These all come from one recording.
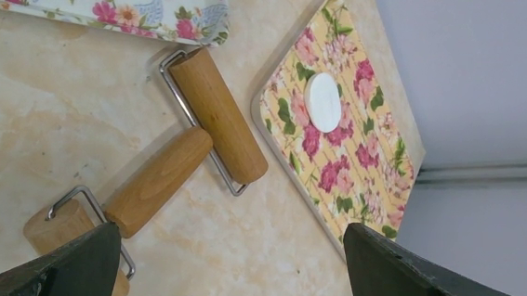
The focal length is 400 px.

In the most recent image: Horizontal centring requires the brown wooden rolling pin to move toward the right.
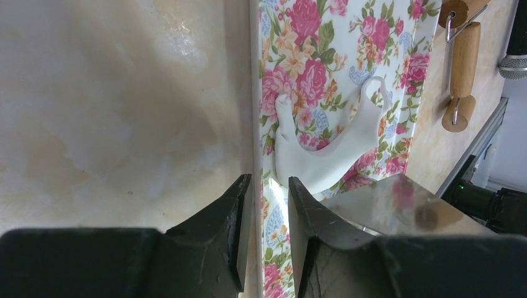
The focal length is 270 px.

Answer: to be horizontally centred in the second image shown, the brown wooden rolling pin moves left.
